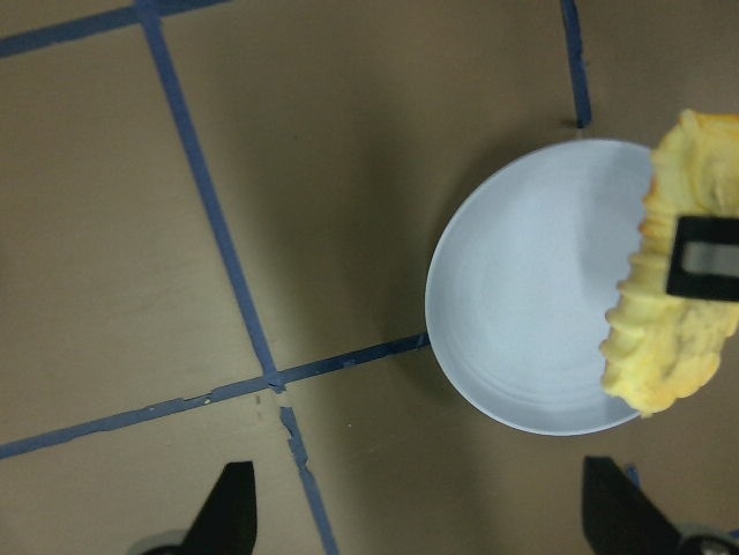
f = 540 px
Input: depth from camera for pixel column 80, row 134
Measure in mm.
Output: 318 mm
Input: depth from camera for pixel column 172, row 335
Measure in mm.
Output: 355 mm
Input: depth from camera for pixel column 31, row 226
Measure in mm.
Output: 329 mm
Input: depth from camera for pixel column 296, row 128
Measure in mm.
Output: 329 mm
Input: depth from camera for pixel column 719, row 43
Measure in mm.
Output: 339 mm
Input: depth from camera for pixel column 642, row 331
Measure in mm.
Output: 247 mm
